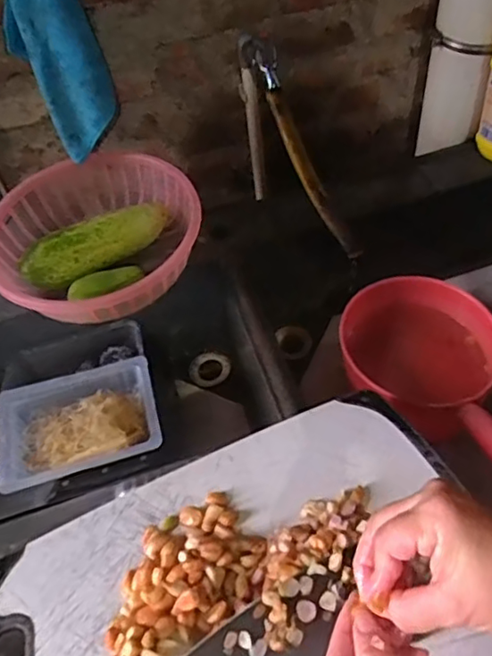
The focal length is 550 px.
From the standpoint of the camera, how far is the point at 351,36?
0.770 m

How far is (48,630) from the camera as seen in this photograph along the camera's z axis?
0.504m

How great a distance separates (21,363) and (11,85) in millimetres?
357

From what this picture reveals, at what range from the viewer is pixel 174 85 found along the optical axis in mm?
744

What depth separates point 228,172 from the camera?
908 mm

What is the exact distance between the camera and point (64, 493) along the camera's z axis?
63.3cm

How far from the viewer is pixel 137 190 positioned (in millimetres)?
804

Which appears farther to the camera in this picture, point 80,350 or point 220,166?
point 220,166

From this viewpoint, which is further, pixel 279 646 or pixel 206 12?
pixel 206 12

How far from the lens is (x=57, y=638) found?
50.0 centimetres

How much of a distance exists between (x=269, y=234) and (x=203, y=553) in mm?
441

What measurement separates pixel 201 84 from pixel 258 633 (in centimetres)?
65.2

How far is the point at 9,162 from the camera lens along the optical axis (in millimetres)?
755

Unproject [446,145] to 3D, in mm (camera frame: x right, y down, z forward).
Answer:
(331, -300, 859)

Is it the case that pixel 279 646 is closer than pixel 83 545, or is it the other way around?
pixel 279 646

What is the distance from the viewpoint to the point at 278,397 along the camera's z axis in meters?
0.624

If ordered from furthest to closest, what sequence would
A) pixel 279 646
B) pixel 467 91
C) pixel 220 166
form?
pixel 220 166 → pixel 467 91 → pixel 279 646

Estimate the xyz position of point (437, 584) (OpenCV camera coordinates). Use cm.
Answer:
(10.5, 13.6, 32.3)

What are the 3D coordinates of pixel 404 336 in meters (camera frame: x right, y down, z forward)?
(0.233, 0.009, 0.817)

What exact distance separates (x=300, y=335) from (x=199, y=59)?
1.420ft

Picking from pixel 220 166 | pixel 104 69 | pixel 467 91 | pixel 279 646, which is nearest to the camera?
pixel 279 646

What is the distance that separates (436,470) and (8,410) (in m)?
0.459

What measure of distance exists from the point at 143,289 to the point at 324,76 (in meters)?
0.454
